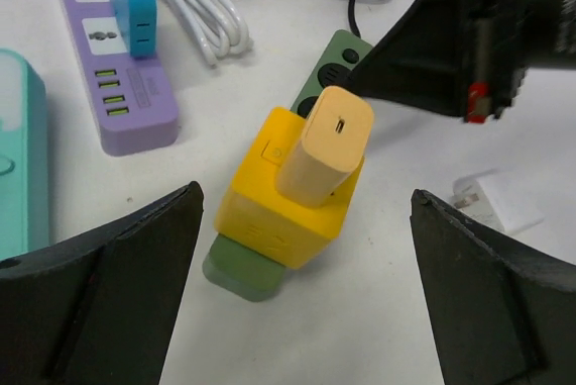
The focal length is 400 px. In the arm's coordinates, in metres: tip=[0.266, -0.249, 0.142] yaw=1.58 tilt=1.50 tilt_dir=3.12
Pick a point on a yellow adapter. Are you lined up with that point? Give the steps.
Yellow adapter: at (288, 230)
Spot straight below the gripper: (246, 274)
Error right in the image ~ 0.008 m
Error up in the image ~ 0.009 m
Image right, in the arm's axes = (cos(yaw), sin(yaw)) = (cos(1.58), sin(1.58)) = (-0.009, 1.000)
Image up, in the arm's axes = (-sin(yaw), cos(yaw)) = (-1.000, -0.009)
Move = error right * image right + error up * image up = 0.008 * (-0.009, 1.000) + 0.009 * (-1.000, -0.009) = (-0.009, 0.008) m
New position = tip + move = (0.266, -0.249) + (-0.009, 0.008) = (0.257, -0.241) m
Distance to move = sqrt((-0.009)**2 + 0.008**2) = 0.012 m
Lined up (within 0.02 m)? 0.012 < 0.02, so yes
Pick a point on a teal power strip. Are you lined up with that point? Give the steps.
Teal power strip: at (23, 101)
Spot straight below the gripper: (246, 274)
Error right in the image ~ -0.136 m
Error up in the image ~ 0.069 m
Image right, in the arm's axes = (cos(yaw), sin(yaw)) = (cos(1.58), sin(1.58)) = (-0.009, 1.000)
Image up, in the arm's axes = (-sin(yaw), cos(yaw)) = (-1.000, -0.009)
Move = error right * image right + error up * image up = -0.136 * (-0.009, 1.000) + 0.069 * (-1.000, -0.009) = (-0.068, -0.137) m
New position = tip + move = (0.266, -0.249) + (-0.068, -0.137) = (0.198, -0.386) m
Distance to move = sqrt((-0.068)**2 + (-0.137)**2) = 0.153 m
Lined up (within 0.02 m)? 0.153 >= 0.02, so no
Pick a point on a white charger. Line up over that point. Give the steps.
White charger: at (487, 197)
Spot straight below the gripper: (246, 274)
Error right in the image ~ 0.189 m
Error up in the image ~ 0.084 m
Image right, in the arm's axes = (cos(yaw), sin(yaw)) = (cos(1.58), sin(1.58)) = (-0.009, 1.000)
Image up, in the arm's axes = (-sin(yaw), cos(yaw)) = (-1.000, -0.009)
Move = error right * image right + error up * image up = 0.189 * (-0.009, 1.000) + 0.084 * (-1.000, -0.009) = (-0.086, 0.188) m
New position = tip + move = (0.266, -0.249) + (-0.086, 0.188) = (0.180, -0.061) m
Distance to move = sqrt((-0.086)**2 + 0.188**2) = 0.207 m
Lined up already (within 0.02 m)? 0.207 >= 0.02, so no
